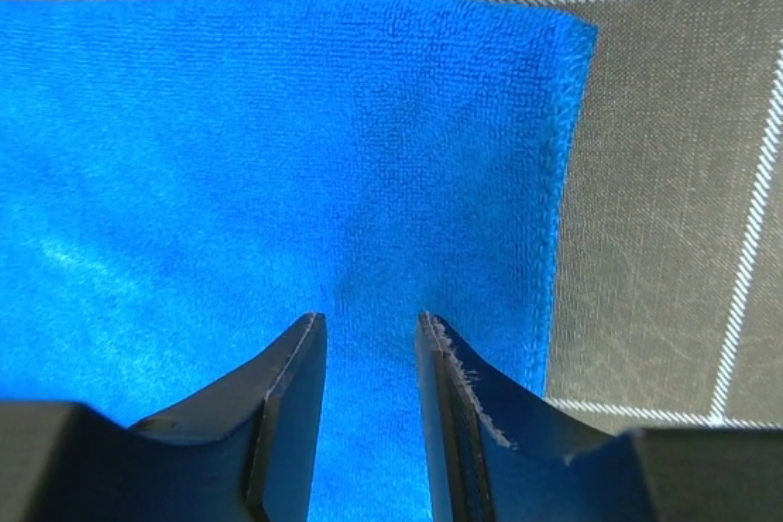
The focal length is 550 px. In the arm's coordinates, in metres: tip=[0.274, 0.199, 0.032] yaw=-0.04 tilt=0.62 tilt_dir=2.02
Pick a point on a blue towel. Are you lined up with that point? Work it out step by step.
Blue towel: pixel (167, 178)
Where the gripper would land if lowered straight down: (384, 311)
Gap right in the image ~ -0.067 m
Gap up in the image ~ 0.035 m
Image right, in the arm's axes = (cos(yaw), sin(yaw)) = (cos(-0.04), sin(-0.04)) = (0.999, -0.040)
Image up, in the arm's axes = (-sin(yaw), cos(yaw)) = (0.040, 0.999)
Move = gap right * image right + gap up * image up = -0.067 * (0.999, -0.040) + 0.035 * (0.040, 0.999) = (-0.066, 0.038) m
Goal = tip + move = (0.274, 0.199) + (-0.066, 0.038) = (0.208, 0.237) m
Distance to move = sqrt((-0.066)**2 + 0.038**2) = 0.076 m
Lined up (within 0.02 m)? 0.076 >= 0.02, so no
